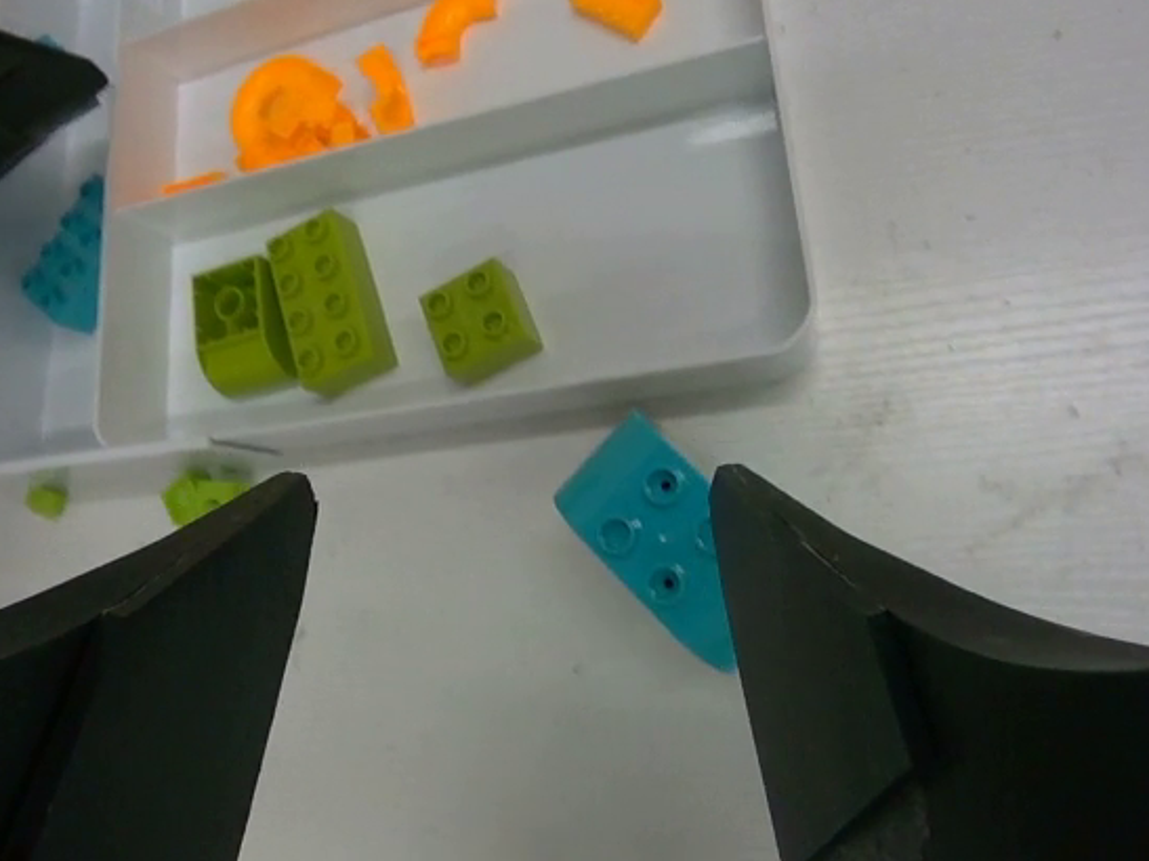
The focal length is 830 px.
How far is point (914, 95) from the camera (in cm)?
26.7
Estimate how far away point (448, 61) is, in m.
0.329
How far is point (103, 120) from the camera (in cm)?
39.6
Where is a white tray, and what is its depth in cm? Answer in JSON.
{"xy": [603, 162], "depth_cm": 29.9}
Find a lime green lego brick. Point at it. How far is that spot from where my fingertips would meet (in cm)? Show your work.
Where the fingertips would meet: pixel (510, 487), depth ~ 14.9 cm
Lime green lego brick: pixel (244, 351), depth ~ 31.2 cm
Forward = object depth - fingertip depth = 31.2 - 14.9 = 16.3 cm
Right of the fingertips ~ -10.6 cm
Down from the fingertips ~ -3.0 cm
Total distance = sqrt(forward**2 + right**2 + down**2) = sqrt(16.3**2 + (-10.6)**2 + (-3.0)**2) = 19.7 cm
